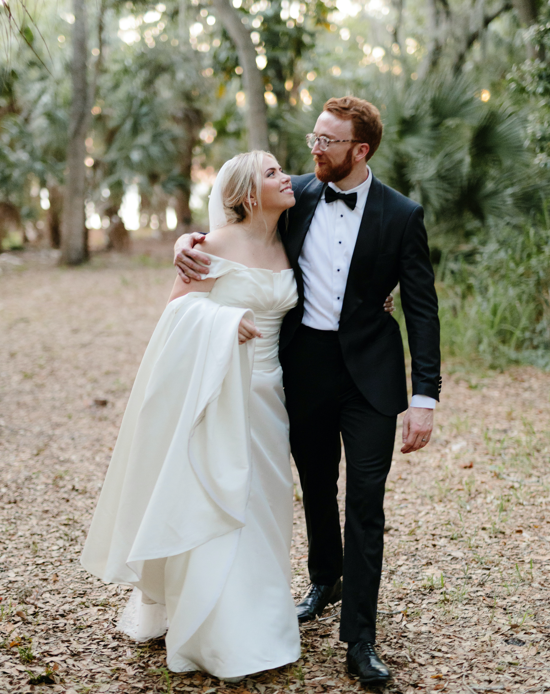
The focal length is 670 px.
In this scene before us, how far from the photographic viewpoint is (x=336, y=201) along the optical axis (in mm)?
2879

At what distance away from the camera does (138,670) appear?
2656mm

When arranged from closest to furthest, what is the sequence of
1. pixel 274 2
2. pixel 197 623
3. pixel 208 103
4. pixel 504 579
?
pixel 197 623, pixel 504 579, pixel 274 2, pixel 208 103

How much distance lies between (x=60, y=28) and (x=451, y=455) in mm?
15370

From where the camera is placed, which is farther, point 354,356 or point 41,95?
point 41,95

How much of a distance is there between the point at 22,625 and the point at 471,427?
4.03 meters

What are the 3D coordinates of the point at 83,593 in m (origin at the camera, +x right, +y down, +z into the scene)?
(-0.95, 1.22, 3.31)

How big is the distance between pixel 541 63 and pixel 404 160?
1.73 m

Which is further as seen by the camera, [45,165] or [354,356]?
[45,165]

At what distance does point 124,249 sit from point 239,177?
15.8 m

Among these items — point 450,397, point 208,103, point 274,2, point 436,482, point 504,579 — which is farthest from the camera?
point 208,103

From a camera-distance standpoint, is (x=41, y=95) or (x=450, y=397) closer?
(x=450, y=397)

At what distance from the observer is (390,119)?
25.4ft

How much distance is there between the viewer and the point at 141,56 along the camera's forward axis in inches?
627

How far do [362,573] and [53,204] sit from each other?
16.5 meters

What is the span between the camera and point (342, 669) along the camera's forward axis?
2656 mm

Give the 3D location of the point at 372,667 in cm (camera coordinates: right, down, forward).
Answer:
(36, 120, 250)

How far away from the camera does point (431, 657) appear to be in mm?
2754

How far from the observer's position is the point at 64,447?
5.52 metres

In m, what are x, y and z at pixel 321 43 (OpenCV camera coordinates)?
(1.48, -9.60, 21.11)

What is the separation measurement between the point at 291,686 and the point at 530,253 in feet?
20.1

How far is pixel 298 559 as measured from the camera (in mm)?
3686

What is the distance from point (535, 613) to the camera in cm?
304
